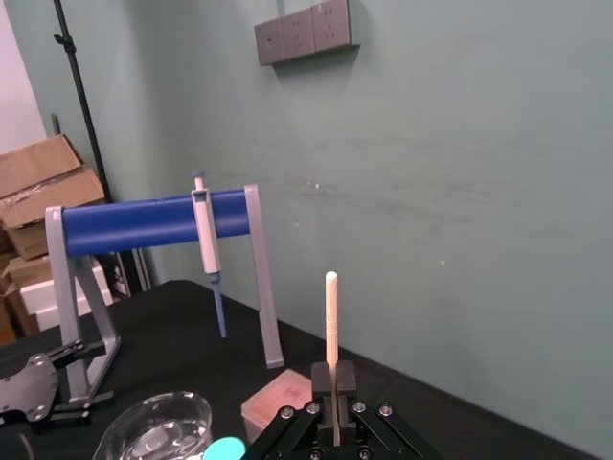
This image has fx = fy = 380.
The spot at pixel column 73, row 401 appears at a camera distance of 524 mm.
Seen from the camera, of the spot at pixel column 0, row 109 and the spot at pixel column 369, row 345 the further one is the spot at pixel column 0, row 109.
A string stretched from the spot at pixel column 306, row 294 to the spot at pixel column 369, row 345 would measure 222 mm.
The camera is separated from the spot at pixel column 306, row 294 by 1068 mm.
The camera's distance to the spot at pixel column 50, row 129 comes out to 2188 mm.
